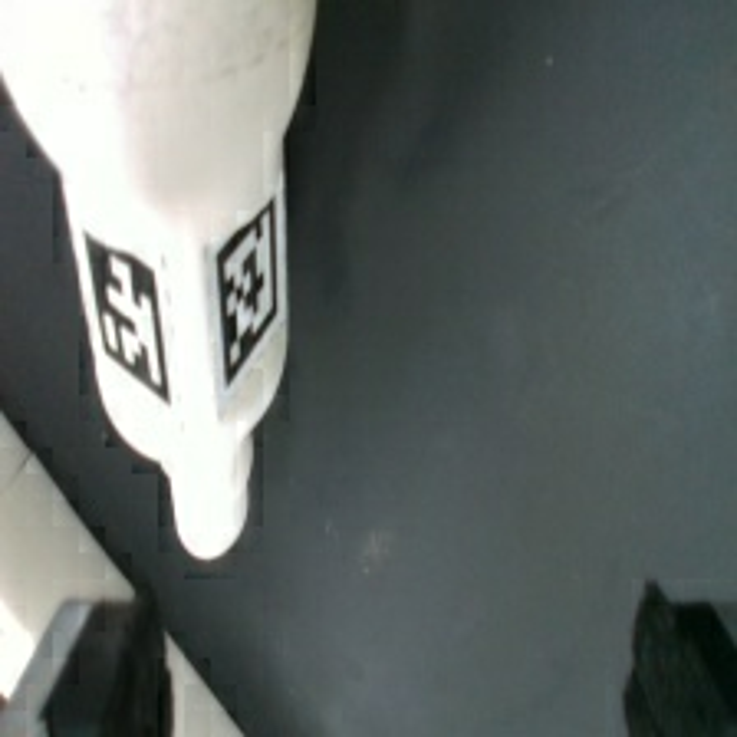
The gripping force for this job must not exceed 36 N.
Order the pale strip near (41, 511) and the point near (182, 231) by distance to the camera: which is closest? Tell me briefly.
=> The point near (182, 231) sits closer.
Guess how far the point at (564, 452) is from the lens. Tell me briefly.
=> Looks like 15.6 centimeters.
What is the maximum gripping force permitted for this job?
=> The maximum permitted gripping force is 36 N.
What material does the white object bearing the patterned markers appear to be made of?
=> Apparently smooth plastic.
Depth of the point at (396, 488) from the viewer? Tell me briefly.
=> About 16.5 centimeters.
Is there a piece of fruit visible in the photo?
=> No, there is not.
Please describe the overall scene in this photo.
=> A smooth white object with a rounded, narrowing end extends in from the upper left and bears two black-and-white square-patterned markers. Behind it is a plain dark grey surface, with a pale area crossing the lower left corner. Blurry dark shapes, likely the gripper's fingers, appear at the two lower corners.
